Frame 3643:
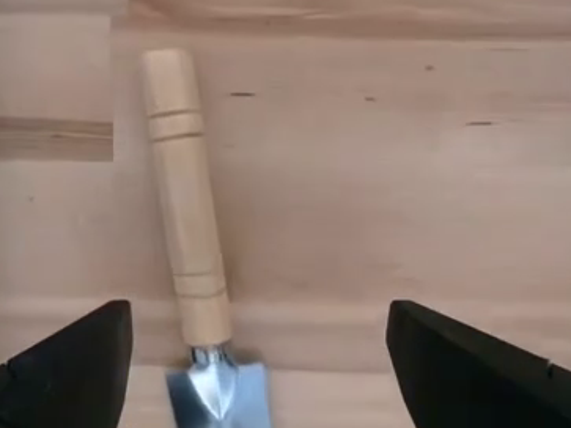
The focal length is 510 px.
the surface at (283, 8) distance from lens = 16.4 cm
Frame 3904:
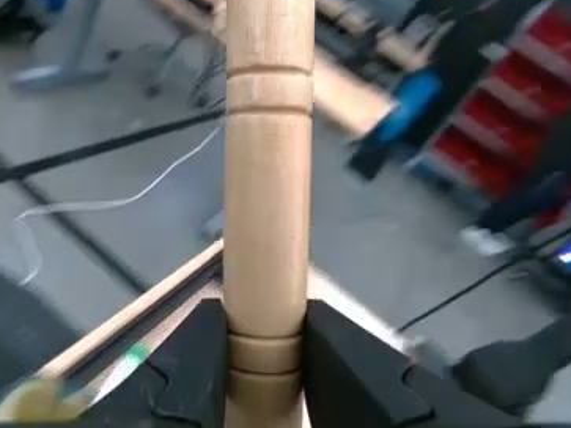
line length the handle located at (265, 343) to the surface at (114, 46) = 341.2 cm
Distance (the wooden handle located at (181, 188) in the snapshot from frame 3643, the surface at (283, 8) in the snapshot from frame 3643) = 6.5 cm
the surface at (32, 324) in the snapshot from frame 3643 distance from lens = 16.1 cm
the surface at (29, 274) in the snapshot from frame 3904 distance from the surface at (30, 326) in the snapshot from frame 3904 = 102.5 cm
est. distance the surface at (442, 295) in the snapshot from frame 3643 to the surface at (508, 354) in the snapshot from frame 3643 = 10.2 cm
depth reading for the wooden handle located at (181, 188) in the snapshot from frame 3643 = 15.5 cm
